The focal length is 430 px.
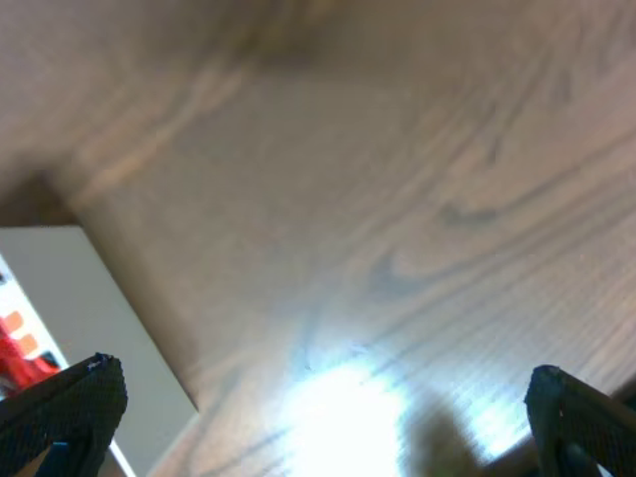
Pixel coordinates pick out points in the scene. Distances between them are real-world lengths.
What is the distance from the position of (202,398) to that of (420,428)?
18.1cm

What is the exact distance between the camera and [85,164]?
358 millimetres

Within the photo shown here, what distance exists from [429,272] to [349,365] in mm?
99

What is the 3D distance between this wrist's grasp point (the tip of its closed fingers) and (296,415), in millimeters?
281

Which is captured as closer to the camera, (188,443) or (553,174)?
(553,174)

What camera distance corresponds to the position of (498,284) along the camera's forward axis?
336 mm

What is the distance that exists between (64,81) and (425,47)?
297 millimetres

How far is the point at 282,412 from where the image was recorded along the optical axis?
35.4cm

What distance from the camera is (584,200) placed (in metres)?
0.328

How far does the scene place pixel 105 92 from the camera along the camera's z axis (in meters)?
0.354

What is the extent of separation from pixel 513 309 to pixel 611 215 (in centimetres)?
10.4

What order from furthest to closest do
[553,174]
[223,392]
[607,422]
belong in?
[223,392]
[553,174]
[607,422]

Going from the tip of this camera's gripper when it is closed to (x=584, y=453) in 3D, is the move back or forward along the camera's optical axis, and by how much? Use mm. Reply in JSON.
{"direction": "back", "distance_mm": 18}

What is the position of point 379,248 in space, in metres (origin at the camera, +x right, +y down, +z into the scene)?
(0.049, 0.008, 0.342)

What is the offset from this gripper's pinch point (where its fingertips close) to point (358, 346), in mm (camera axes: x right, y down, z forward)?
(32, 53, 252)

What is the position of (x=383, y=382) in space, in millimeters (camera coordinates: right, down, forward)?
(53, 116, 346)

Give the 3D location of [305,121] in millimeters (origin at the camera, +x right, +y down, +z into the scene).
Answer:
(-10, -93, 343)

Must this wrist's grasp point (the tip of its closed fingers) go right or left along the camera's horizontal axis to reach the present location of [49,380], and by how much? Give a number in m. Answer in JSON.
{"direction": "left", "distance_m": 0.051}

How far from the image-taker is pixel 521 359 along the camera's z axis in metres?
0.337

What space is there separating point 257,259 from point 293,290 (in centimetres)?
3.9

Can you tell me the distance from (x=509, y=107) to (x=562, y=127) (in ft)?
0.142

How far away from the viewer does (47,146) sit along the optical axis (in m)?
0.360

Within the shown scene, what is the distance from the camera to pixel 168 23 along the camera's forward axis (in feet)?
1.141

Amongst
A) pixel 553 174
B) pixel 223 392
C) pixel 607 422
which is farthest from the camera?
pixel 223 392

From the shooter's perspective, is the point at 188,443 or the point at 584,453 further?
the point at 188,443

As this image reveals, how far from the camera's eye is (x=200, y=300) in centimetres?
35.5

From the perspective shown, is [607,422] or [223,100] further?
[223,100]
